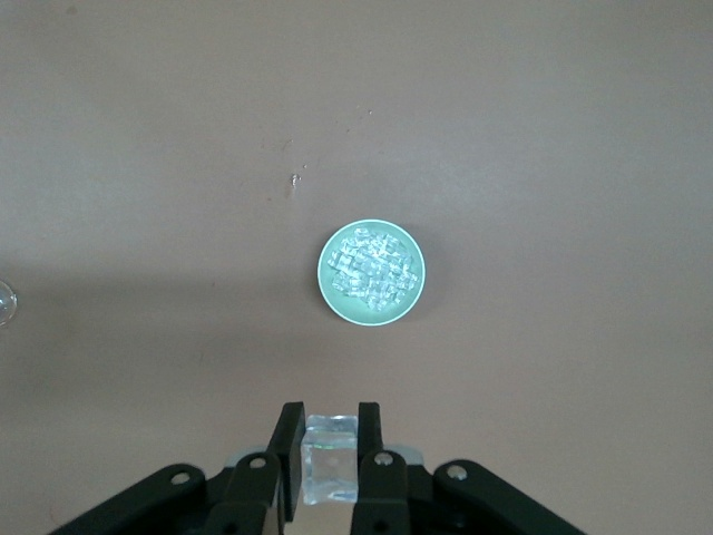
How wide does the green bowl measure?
About 137 mm
